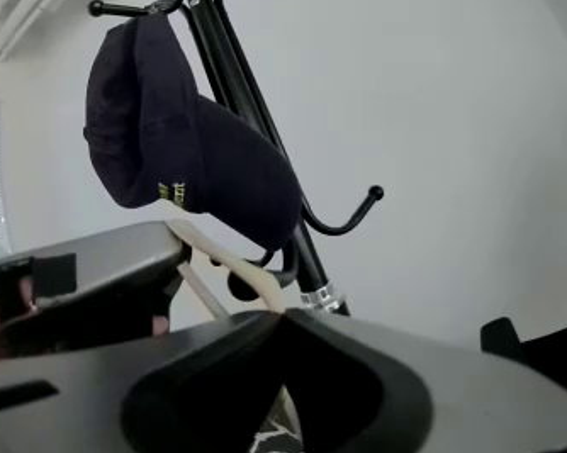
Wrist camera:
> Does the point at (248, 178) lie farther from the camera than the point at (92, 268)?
Yes.
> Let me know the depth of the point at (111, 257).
Roughly 4.1in from the viewpoint.
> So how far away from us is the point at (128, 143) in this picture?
Somewhere near 7.6in.
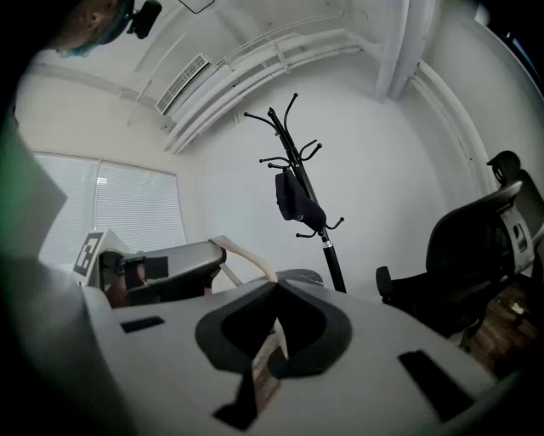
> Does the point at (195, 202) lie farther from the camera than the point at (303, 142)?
Yes.
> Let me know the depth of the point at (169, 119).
Roughly 57.8in from the viewpoint.
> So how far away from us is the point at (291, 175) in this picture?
Somewhere near 19.6in.
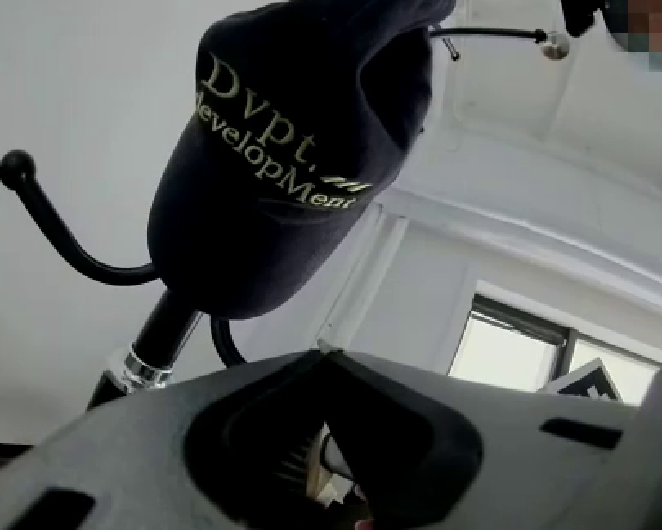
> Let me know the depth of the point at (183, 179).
Roughly 4.2in from the viewpoint.
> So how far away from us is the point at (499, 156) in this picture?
Somewhere near 66.8in.
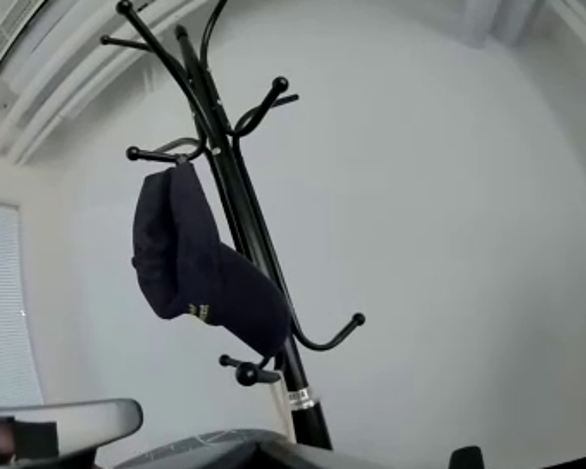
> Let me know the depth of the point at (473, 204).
Roughly 34.8in from the viewpoint.
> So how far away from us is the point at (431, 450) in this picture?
Somewhere near 27.0in.
